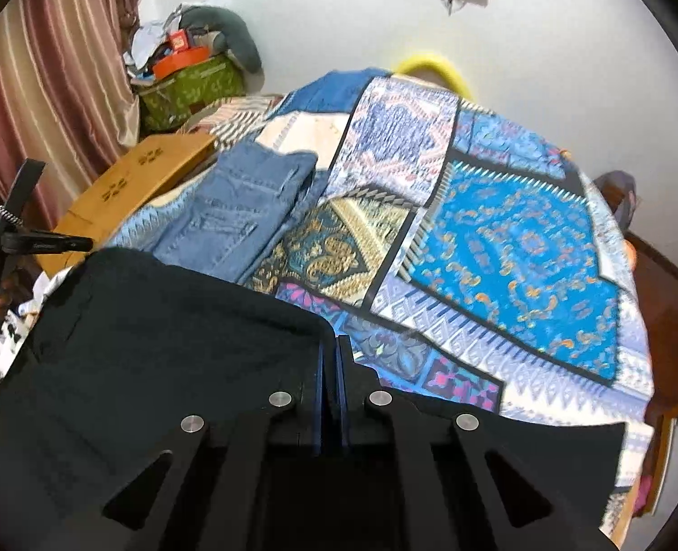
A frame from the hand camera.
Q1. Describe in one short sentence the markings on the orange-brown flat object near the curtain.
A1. It has dark paw-print markings.

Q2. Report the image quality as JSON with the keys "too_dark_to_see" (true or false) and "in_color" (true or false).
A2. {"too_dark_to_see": false, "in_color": true}

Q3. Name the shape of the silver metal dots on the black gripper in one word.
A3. Round

Q4. I want to know how far the patterned bedspread located at (513, 229) is from the camera. I need it in millimetres. Format: JSON
A4. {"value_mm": 272}

